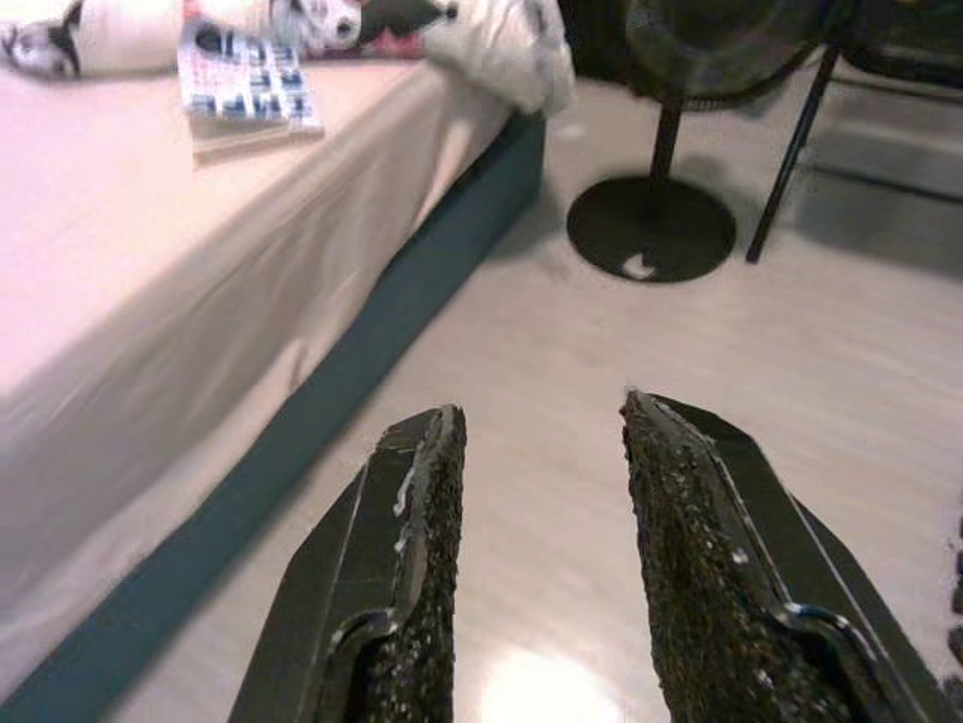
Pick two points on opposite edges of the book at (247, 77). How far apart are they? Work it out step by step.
Actual size ≈ 14.3 cm
Edges: (182, 90), (300, 68)
Size in the image = √((300 − 182)² + (90 − 68)²) = 120 px
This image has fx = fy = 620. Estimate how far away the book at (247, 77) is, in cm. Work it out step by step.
Depth = focal length × actual size ÷ size in the image = 620 × 14.3 ÷ 120 = 73.9 cm
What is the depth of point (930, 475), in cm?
82.5
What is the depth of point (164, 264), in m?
0.582
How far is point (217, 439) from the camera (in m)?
0.673
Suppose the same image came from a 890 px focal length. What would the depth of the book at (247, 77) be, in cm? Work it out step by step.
Depth = focal length × actual size ÷ size in the image = 890 × 14.3 ÷ 120 = 106.1 cm
